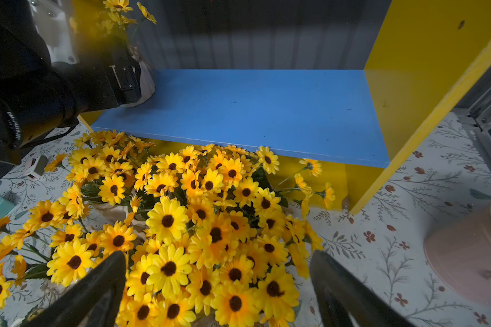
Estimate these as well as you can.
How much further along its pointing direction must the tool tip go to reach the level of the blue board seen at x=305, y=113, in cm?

24.0 cm

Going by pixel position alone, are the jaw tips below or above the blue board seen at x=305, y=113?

below

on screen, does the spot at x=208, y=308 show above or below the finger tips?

below

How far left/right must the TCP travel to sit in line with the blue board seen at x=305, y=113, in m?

right 0.134 m

